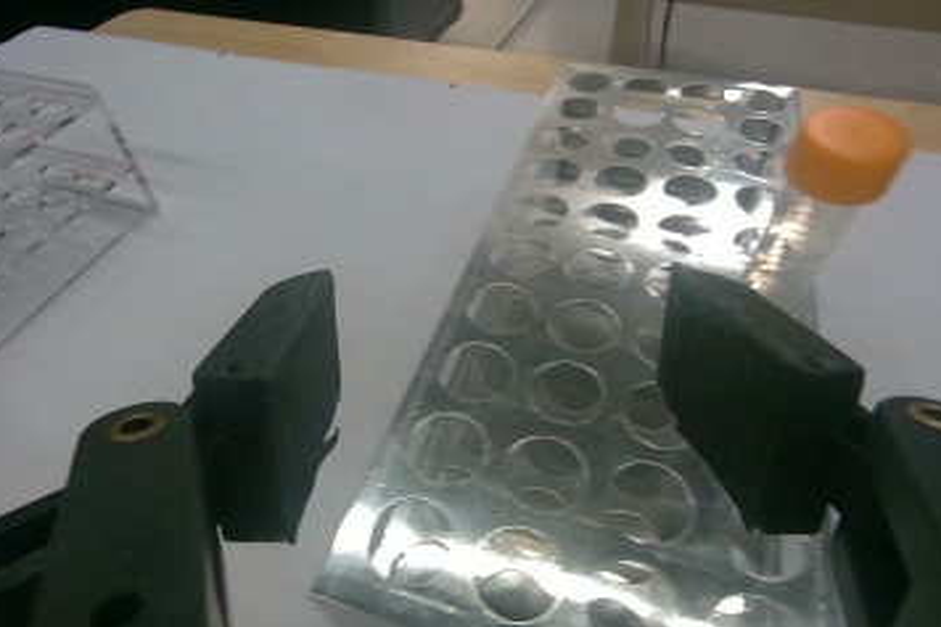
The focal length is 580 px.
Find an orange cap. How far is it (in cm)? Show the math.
Location: (849, 149)
Endpoints: (824, 200), (869, 110)
Size in the image = √((869 − 824)² + (200 − 110)²) = 101 px
Real size ≈ 2.2 cm
Distance = focal length × real size ÷ size in the image = 580 × 2.2 ÷ 101 = 12.6 cm
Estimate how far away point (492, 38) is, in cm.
200.2
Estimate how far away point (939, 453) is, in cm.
6.0
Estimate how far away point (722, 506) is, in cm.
12.4
